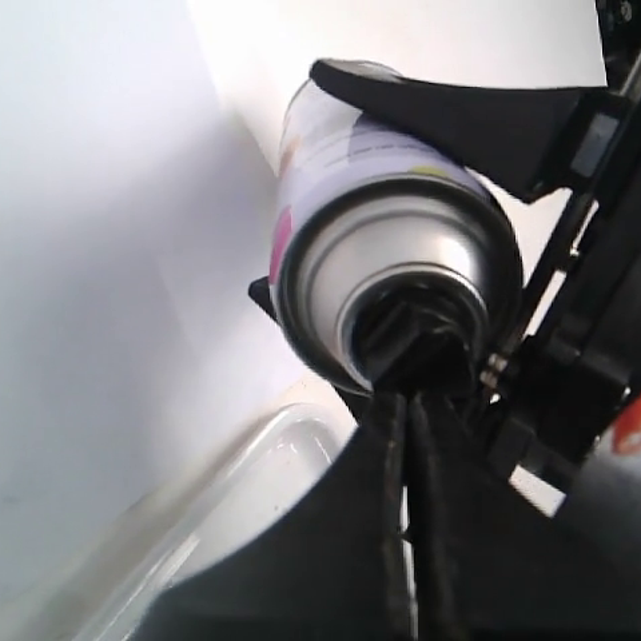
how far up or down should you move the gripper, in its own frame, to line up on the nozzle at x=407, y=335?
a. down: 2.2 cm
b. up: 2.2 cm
b
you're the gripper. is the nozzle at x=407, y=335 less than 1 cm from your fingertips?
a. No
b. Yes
a
